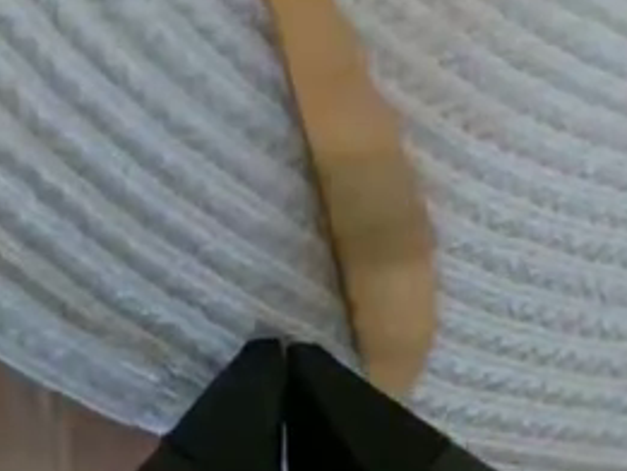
Input: For this image, determine the depth of pixel (342, 104). Round it.
Output: approximately 10 centimeters
Input: Distance of pixel (399, 8) relative to pixel (190, 277)? Round it.
Output: approximately 4 centimeters
Input: How far off is pixel (227, 347) from pixel (354, 78)? Round it.
Output: approximately 4 centimeters
Input: How far from the camera would you say pixel (438, 42) is? Round it.
Output: approximately 11 centimeters
